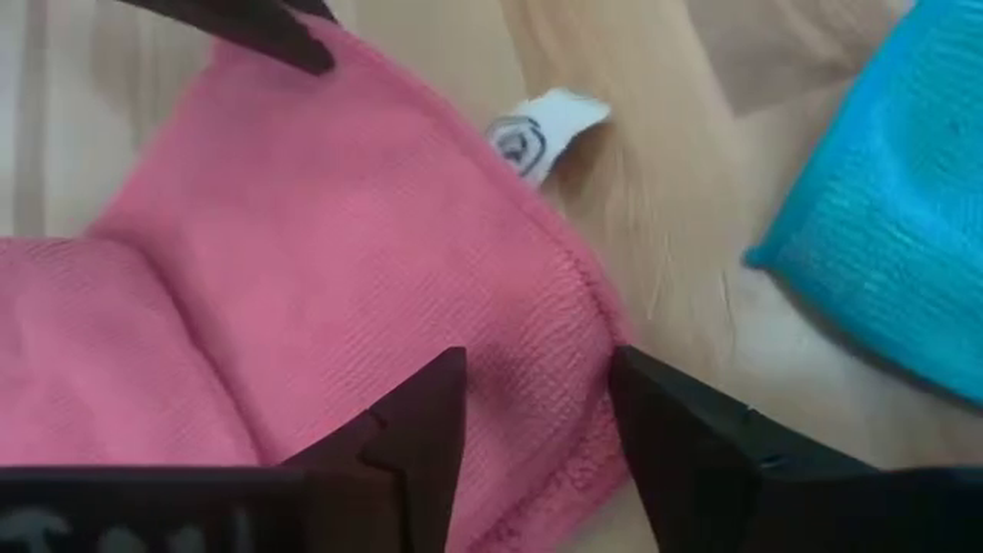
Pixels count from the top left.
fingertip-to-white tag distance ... 5 cm
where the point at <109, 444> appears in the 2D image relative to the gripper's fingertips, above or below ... below
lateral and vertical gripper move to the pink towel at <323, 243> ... left: 6 cm, then up: 2 cm
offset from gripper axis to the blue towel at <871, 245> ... right: 6 cm, then up: 3 cm
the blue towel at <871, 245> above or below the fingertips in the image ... above
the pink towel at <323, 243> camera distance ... 13 cm
